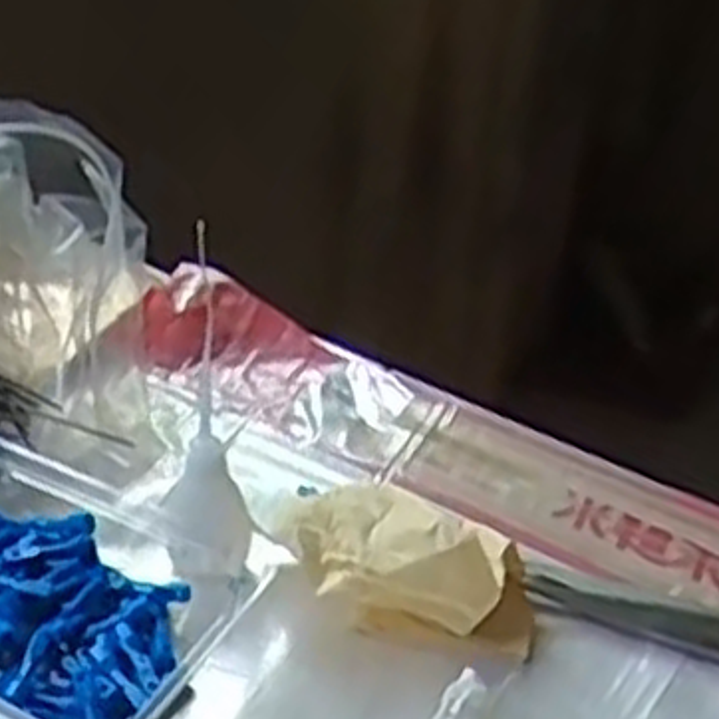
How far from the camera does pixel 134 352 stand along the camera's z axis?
665 mm

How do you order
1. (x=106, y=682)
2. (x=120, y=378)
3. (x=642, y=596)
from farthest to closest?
(x=120, y=378)
(x=642, y=596)
(x=106, y=682)

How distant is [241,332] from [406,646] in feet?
0.774

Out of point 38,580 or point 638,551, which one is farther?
point 638,551

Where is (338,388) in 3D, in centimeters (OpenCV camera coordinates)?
(-1.1, 1.5, 68.6)

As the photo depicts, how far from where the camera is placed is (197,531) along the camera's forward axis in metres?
0.559

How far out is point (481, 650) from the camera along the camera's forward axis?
1.770 ft

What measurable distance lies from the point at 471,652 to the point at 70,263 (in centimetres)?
28.6

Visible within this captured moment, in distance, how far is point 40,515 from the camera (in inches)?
22.77

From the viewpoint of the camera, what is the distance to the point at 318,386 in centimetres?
69.0

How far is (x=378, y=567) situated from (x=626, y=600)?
11.7 cm

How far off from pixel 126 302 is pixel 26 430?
0.390ft

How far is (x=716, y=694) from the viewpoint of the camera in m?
0.540

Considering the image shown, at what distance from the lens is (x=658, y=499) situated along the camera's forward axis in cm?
64.4

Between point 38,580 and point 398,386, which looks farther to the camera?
point 398,386

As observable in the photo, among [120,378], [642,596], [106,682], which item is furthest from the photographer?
[120,378]

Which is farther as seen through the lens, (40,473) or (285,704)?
(40,473)

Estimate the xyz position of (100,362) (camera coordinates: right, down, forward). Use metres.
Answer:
(-0.125, 0.001, 0.652)

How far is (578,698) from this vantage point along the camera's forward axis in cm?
53.3

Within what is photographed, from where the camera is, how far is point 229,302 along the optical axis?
0.723 metres

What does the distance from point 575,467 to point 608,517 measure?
3.8 centimetres

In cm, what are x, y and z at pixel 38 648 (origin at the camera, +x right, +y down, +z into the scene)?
(-12.5, 11.2, 51.8)

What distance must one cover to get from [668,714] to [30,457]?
287 millimetres
